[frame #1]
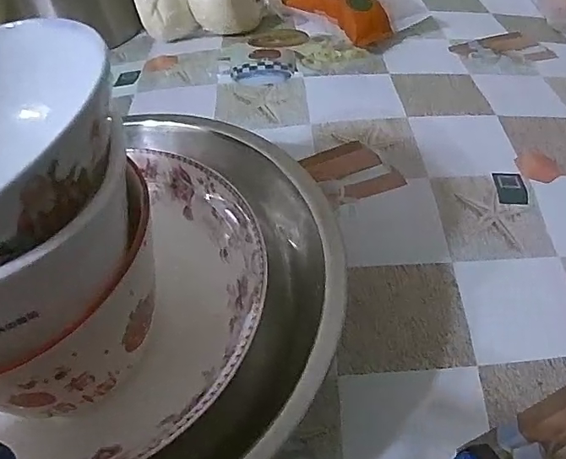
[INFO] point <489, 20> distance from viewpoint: 452 mm.
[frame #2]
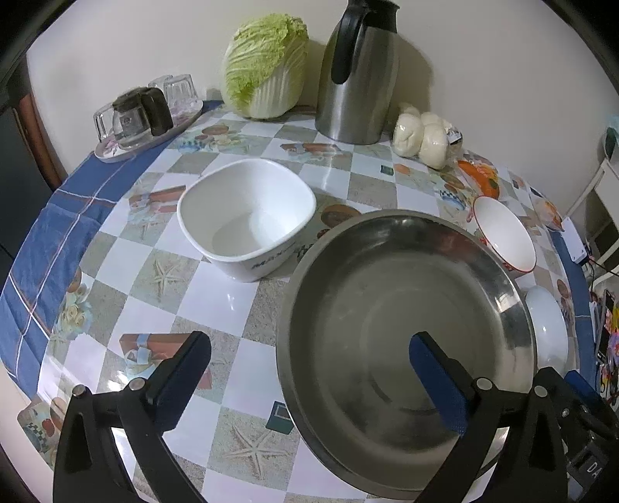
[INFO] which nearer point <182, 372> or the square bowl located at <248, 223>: Point <182, 372>.
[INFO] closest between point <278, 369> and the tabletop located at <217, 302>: Point <278, 369>.
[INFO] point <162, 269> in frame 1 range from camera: 242 mm.
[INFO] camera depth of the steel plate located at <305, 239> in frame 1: 208 mm.
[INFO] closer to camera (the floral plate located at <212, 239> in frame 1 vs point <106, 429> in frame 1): Point <106, 429> in frame 1.
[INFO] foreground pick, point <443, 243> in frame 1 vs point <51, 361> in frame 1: Point <51, 361> in frame 1.
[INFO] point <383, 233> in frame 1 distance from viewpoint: 279 mm.
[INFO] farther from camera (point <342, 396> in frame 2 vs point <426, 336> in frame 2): Point <342, 396> in frame 2.
